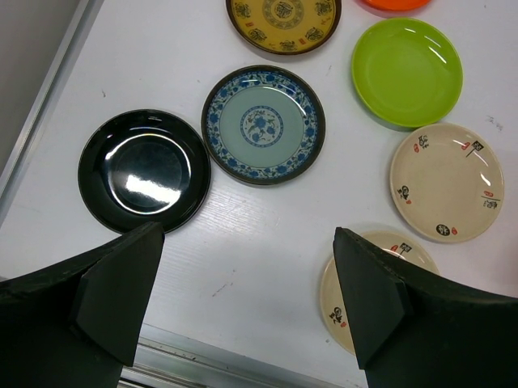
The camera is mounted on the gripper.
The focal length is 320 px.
If you counted objects on each side of the photo's vertical midline, which side's count, right or left, would leave out the glossy black plate located at (144, 173)? Answer: right
If this photo were flipped horizontally, which side would the beige plate located at (447, 179) be on, left or right? Answer: left
